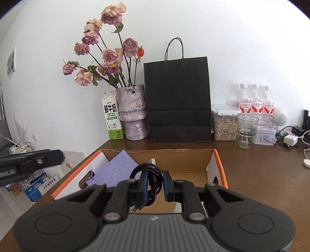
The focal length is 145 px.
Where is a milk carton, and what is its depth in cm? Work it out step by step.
Location: (112, 116)
Edge pixels: (108, 91), (116, 139)
Size in the image = sqrt((116 - 108)^2 + (139 - 91)^2) = 49 px
True size: about 23.7 cm
Depth = focal length * true size / size in the image = 145 * 23.7 / 49 = 70.1 cm
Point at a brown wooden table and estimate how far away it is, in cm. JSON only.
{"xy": [261, 174], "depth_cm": 31.3}
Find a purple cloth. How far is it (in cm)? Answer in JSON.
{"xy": [114, 169], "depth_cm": 37.1}
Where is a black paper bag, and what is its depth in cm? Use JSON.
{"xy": [177, 98], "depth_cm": 53.1}
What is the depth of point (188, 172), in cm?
38.6
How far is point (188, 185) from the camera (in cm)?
9.0
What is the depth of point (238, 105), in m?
0.519
